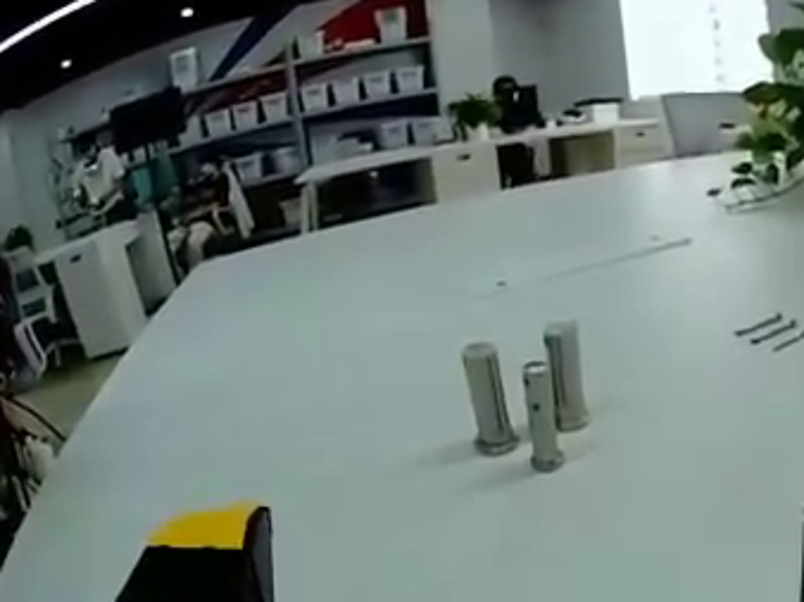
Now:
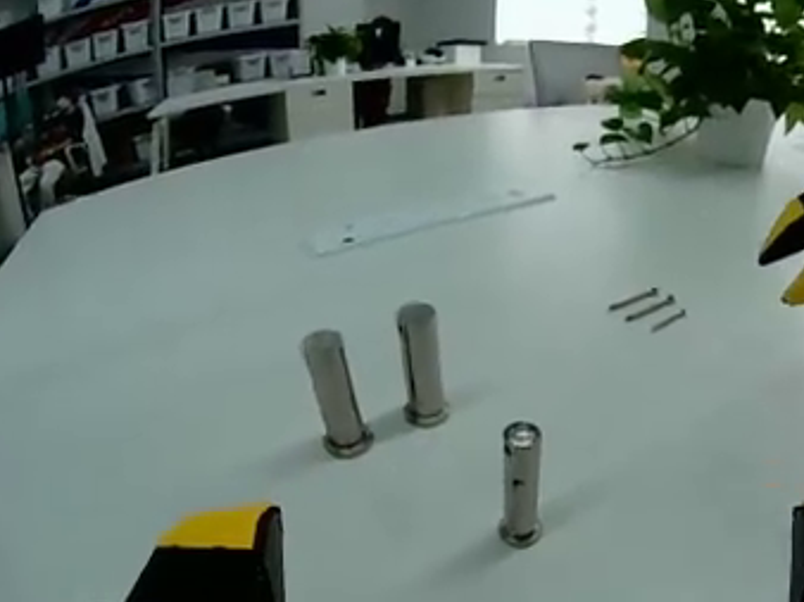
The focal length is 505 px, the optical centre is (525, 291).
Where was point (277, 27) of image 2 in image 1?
[415, 96]
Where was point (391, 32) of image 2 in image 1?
[528, 95]
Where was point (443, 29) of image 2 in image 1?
[578, 90]
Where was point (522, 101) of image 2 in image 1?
[661, 154]
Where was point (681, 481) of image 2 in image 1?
[794, 478]
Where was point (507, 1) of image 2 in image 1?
[636, 57]
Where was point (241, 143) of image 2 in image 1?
[390, 206]
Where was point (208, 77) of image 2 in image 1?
[351, 145]
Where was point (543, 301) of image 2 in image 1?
[679, 330]
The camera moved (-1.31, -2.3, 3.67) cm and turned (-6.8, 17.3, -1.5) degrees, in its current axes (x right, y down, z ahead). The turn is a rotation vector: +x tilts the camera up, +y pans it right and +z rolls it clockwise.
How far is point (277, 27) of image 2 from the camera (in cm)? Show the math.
Same point in image 1: (415, 96)
Lens distortion: too large to triangulate
Estimated depth ≈ 417.8 cm
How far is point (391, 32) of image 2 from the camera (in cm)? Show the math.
Same point in image 1: (528, 95)
Lens distortion: too large to triangulate
Estimated depth ≈ 347.6 cm
